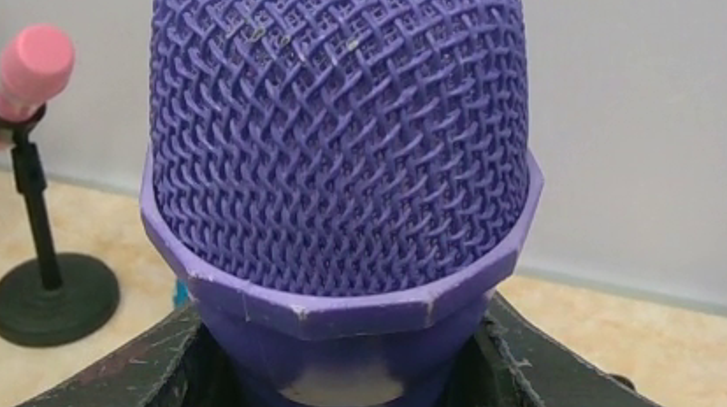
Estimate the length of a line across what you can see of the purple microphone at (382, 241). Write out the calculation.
Physical size ≈ 4.2 cm
Opposite edges: (153, 241), (522, 241)
Apparent size = 522 - 153 = 369 px
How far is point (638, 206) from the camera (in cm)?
75.0
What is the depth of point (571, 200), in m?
0.76
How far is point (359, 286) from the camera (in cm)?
8.1
